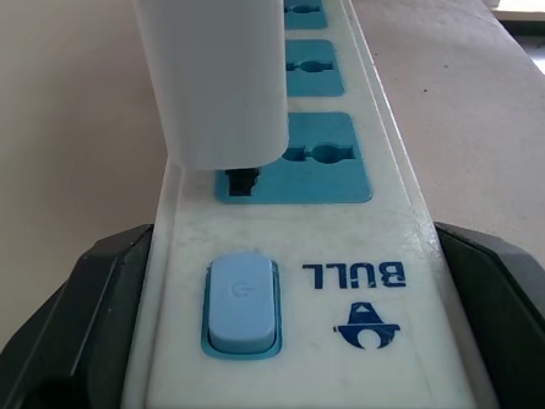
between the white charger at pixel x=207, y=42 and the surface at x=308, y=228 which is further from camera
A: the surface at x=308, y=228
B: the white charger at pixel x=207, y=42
A: the surface at x=308, y=228
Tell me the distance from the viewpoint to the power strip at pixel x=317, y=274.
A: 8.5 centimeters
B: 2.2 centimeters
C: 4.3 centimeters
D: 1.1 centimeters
A: 8.5 centimeters
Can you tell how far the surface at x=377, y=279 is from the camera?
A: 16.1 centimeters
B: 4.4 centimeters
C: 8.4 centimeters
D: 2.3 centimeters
C: 8.4 centimeters
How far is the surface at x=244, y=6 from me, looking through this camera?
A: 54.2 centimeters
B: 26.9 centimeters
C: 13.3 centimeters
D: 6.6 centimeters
D: 6.6 centimeters
